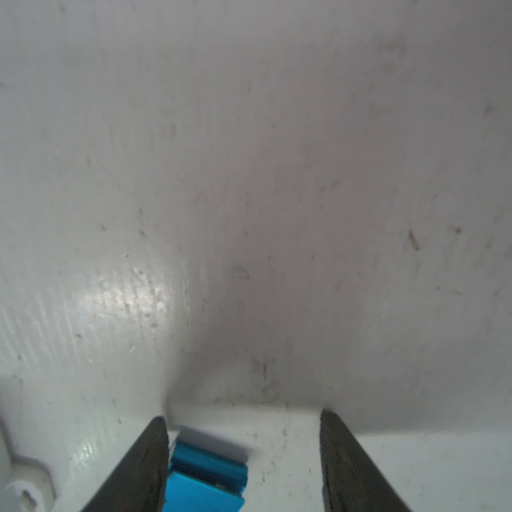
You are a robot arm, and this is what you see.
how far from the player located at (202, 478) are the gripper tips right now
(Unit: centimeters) I estimate 1.8 centimeters.
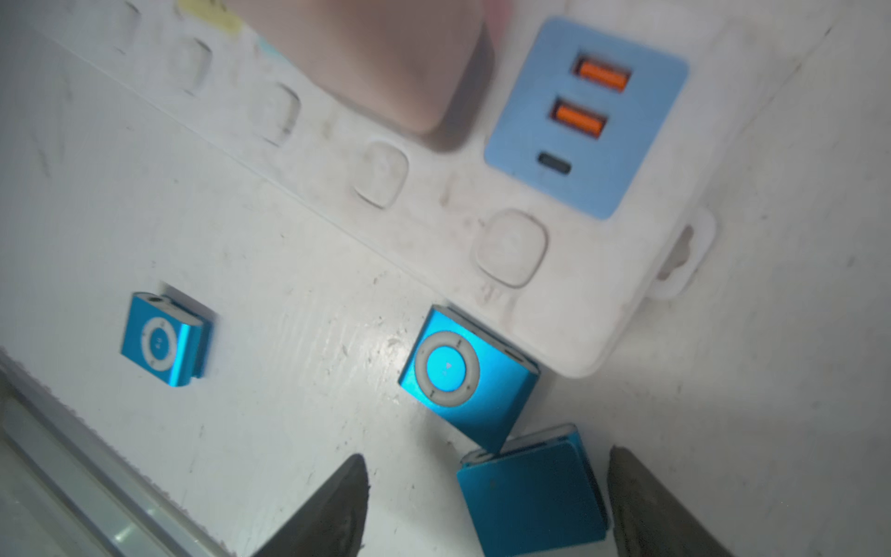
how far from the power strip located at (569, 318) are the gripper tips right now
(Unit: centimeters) I estimate 5.5 centimeters.
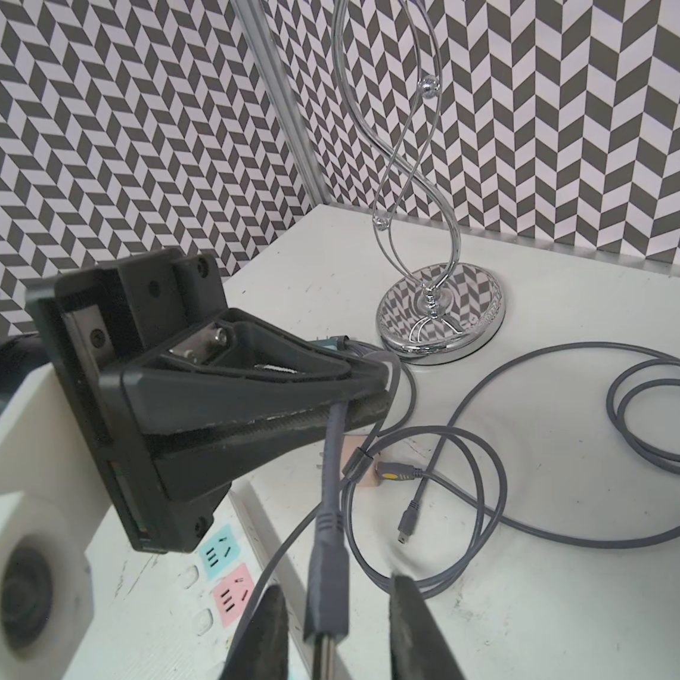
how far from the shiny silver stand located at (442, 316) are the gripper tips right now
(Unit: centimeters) I estimate 39.6 centimeters.
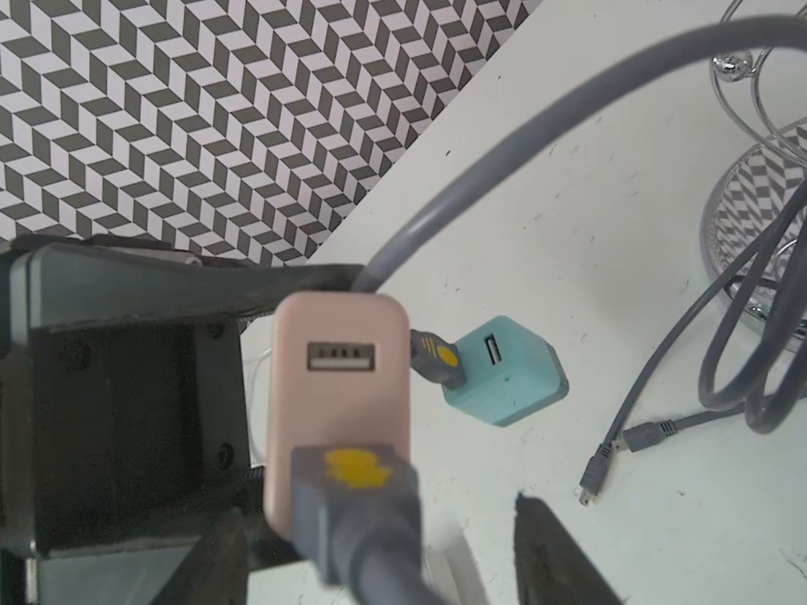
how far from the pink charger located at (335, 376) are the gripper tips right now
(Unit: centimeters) I estimate 2.7 centimeters.
